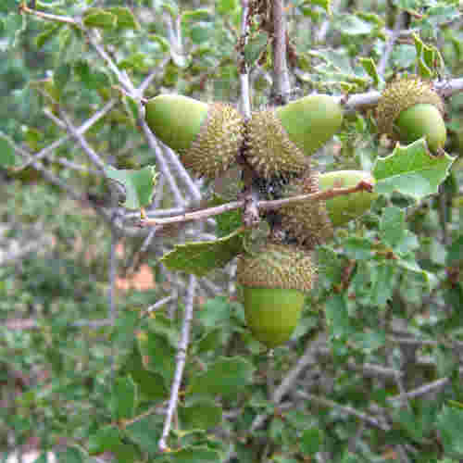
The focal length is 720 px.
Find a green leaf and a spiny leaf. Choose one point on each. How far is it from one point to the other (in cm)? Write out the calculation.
Green leaf: at (204, 255), depth ≈ 21.0 cm
Spiny leaf: at (411, 170), depth ≈ 20.2 cm
Gap across the image ≈ 6.3 cm
Depth gap = 21.0 - 20.2 = 0.8 cm
Distance = √(gap across the image² + depth gap²) = √(6.3² + 0.8²) = 6.4 cm
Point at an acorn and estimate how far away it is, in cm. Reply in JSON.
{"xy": [275, 290], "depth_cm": 20.9}
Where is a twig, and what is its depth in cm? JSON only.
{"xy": [258, 203], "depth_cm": 20.4}
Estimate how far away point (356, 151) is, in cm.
25.3
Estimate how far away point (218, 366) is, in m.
0.265
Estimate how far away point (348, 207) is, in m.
0.209
